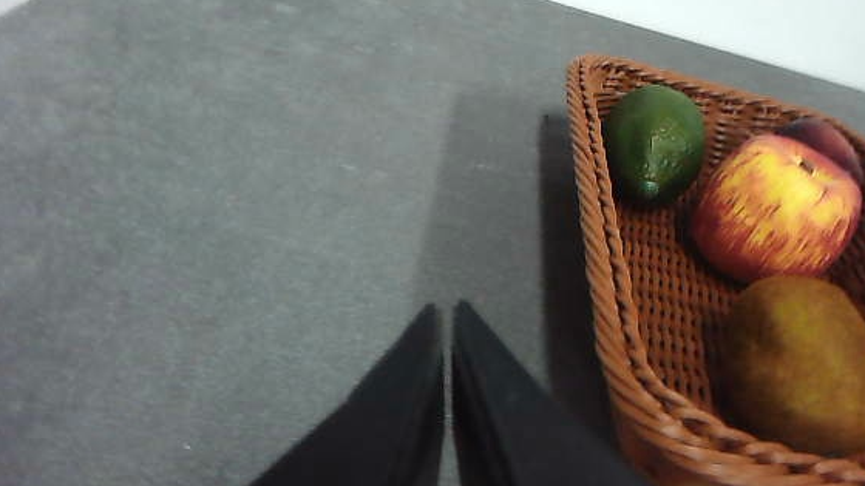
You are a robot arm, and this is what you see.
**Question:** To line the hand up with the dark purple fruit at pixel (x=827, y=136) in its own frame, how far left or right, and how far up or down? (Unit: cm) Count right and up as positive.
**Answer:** 20.7, -5.5

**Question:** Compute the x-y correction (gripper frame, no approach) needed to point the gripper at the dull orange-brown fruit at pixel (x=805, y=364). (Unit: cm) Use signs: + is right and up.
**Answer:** 12.7, -8.8

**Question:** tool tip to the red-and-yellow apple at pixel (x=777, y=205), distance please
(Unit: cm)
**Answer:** 24.8

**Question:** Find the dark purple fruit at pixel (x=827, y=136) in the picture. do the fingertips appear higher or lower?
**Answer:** lower

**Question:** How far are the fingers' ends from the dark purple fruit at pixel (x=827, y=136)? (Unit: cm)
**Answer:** 33.9

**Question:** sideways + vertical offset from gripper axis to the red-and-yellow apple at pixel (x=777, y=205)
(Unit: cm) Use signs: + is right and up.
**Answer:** 14.9, -6.3

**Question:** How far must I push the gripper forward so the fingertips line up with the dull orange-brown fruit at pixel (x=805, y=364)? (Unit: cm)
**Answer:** 10.6

